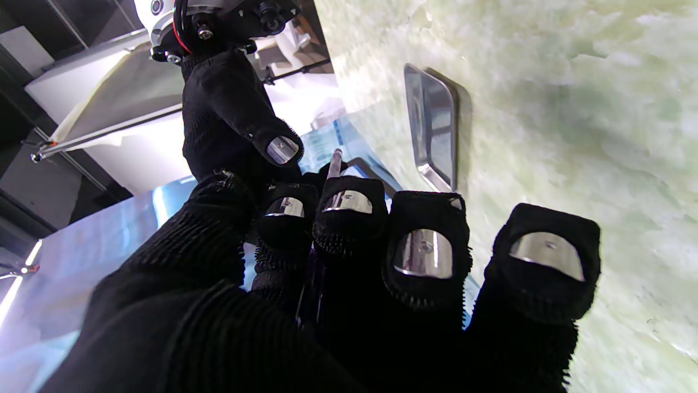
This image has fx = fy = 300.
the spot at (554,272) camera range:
6.2 cm
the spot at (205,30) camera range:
20.8 cm
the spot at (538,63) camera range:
24.2 cm
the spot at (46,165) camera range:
275.1 cm
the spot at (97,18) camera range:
361.2 cm
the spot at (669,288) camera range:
21.2 cm
